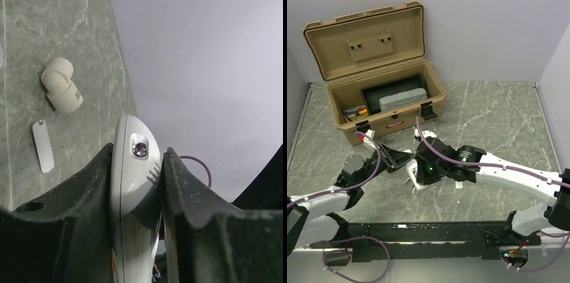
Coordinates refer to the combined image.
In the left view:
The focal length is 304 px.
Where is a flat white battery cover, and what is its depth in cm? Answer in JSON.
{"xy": [44, 146], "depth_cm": 35.7}
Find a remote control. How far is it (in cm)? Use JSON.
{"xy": [133, 185], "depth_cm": 10.5}
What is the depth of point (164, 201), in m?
0.117
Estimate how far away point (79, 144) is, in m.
0.448
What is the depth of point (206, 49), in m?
0.732
